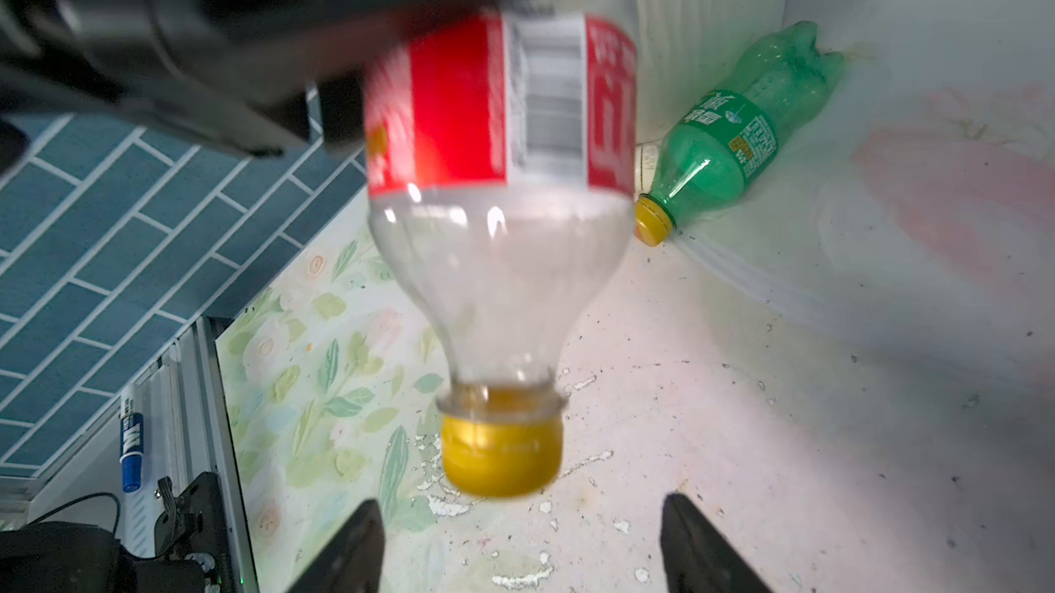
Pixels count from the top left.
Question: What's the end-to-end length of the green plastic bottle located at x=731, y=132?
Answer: Around 16 centimetres long.

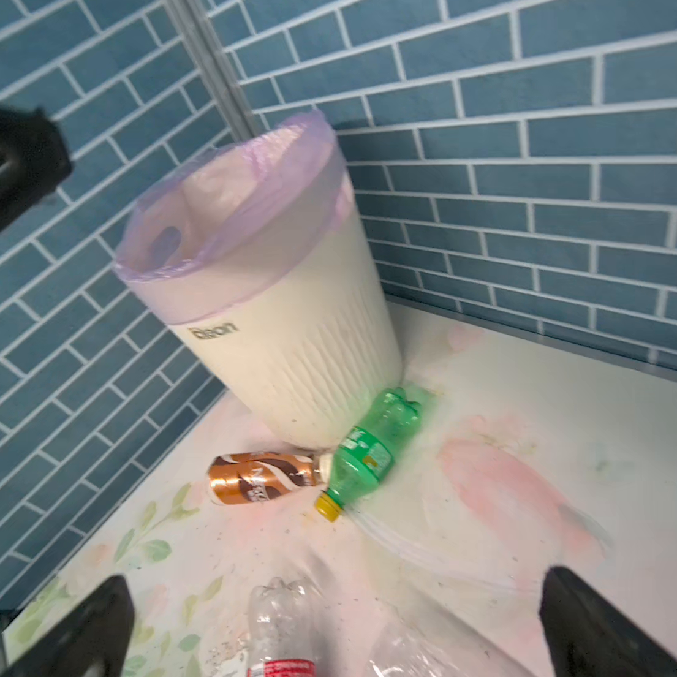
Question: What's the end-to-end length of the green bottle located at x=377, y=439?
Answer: Around 16 centimetres long.

